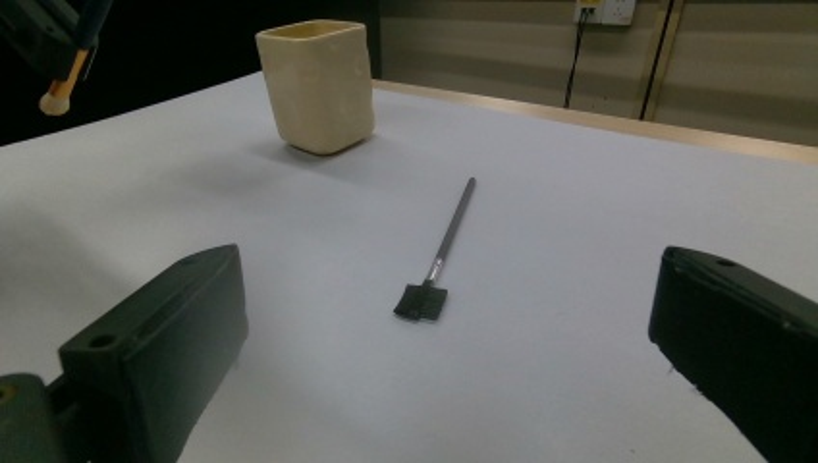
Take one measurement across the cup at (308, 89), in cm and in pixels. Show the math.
Real size ≈ 9.9 cm
Endpoints: (269, 97), (369, 77)
Size in the image = √((369 - 269)² + (97 - 77)²) = 102 px
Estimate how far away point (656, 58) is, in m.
1.258
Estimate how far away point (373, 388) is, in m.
0.198
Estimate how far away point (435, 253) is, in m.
0.279
